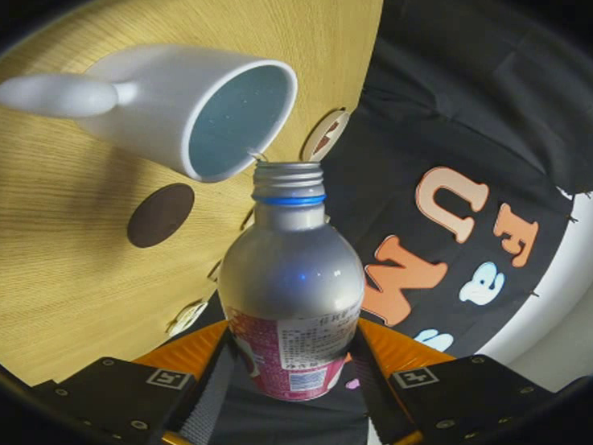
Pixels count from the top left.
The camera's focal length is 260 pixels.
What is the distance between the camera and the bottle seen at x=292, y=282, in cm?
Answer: 9.4 cm
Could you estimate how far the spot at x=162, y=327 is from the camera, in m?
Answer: 0.475 m
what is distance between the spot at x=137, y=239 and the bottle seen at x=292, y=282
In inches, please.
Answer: 10.3 in
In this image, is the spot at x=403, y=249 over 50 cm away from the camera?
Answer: yes
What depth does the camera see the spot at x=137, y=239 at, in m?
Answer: 0.271 m
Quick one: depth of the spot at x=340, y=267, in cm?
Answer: 10.2 cm
